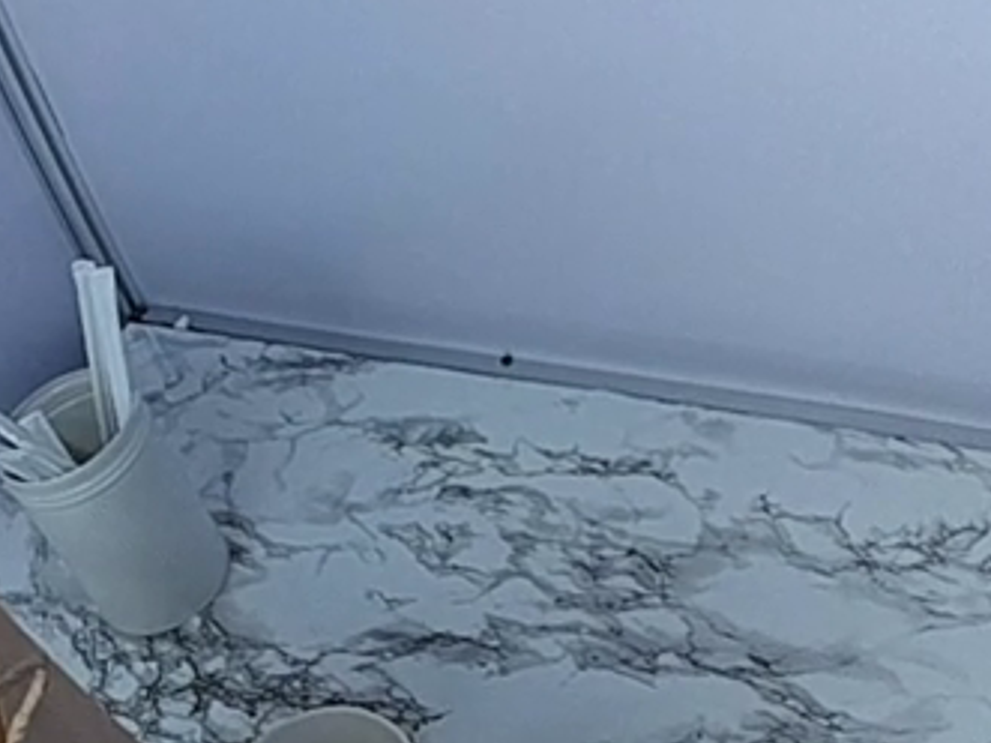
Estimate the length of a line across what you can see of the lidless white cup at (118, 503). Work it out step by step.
True size ≈ 18.2 cm
Edges: (36, 392), (196, 609)
Size in the image = √((196 − 36)² + (609 − 392)²) = 270 px
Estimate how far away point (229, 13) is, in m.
0.724
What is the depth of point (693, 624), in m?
0.582
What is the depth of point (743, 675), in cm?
54.8
